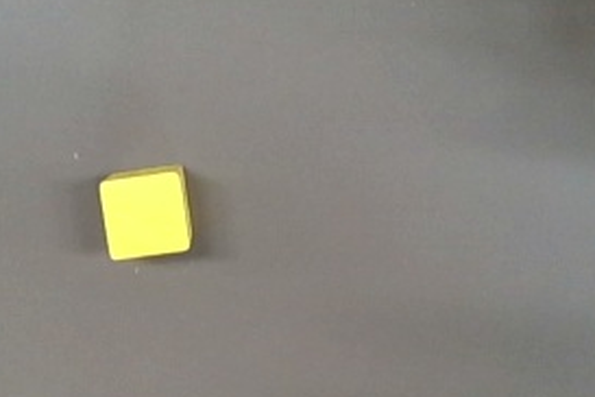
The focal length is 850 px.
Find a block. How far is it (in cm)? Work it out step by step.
Position in the image: (149, 217)
Edge pixels: (141, 168), (151, 259)
Apparent size = √((151 - 141)² + (259 - 168)²) = 92 px
Actual size ≈ 5.6 cm
Distance = focal length · actual size / apparent size = 850 · 5.6 / 92 = 51.7 cm
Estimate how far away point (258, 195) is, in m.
0.558
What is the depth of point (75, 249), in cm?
56.6
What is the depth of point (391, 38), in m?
0.540
